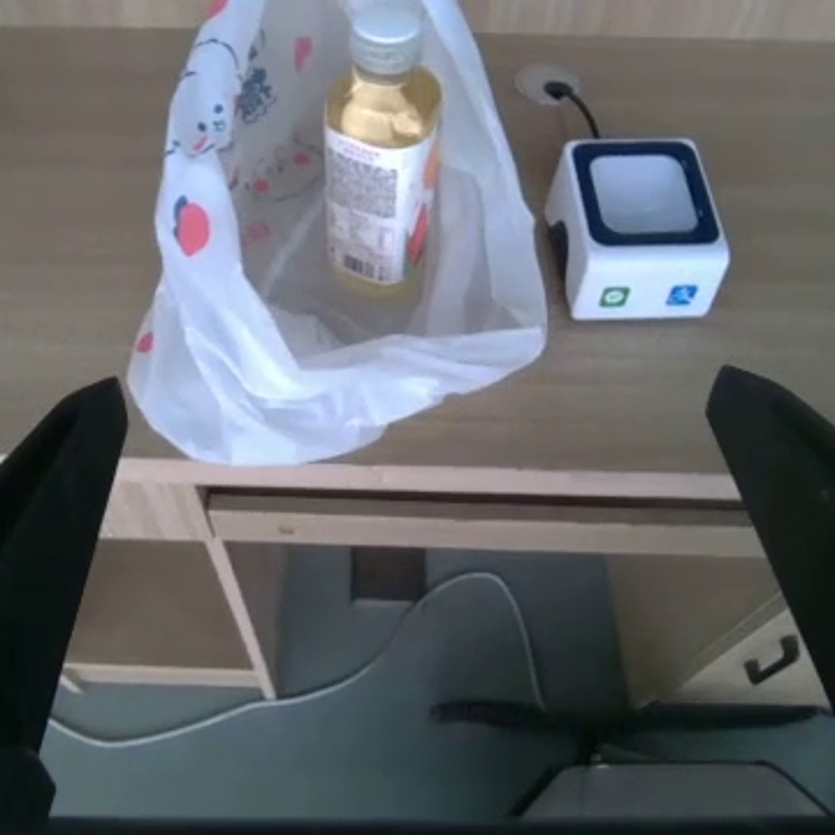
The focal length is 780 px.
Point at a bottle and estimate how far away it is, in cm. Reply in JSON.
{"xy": [381, 165], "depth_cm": 44.5}
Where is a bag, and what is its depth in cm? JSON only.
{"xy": [284, 362], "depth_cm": 36.9}
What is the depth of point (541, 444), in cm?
47.0
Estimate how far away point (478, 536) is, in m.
0.57
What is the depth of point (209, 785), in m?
1.02
